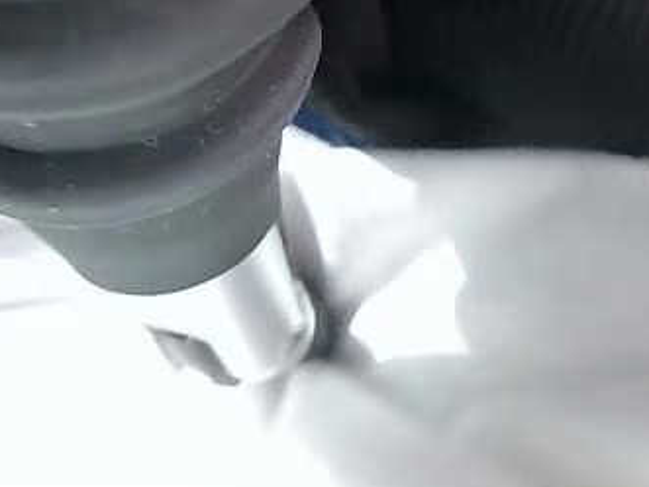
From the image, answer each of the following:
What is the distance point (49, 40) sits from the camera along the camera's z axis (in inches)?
1.49

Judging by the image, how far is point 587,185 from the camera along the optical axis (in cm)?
7.1

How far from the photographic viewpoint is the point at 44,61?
0.038m

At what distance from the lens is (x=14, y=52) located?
3.8 cm
